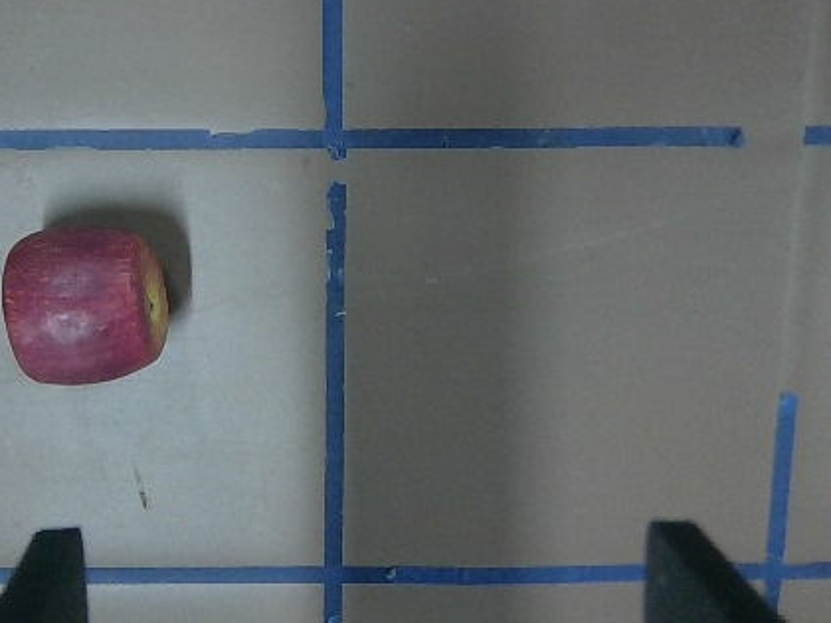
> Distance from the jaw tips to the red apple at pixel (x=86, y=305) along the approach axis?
About 24.8 centimeters.
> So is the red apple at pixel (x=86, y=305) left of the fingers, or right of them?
It's left for the red apple at pixel (x=86, y=305).
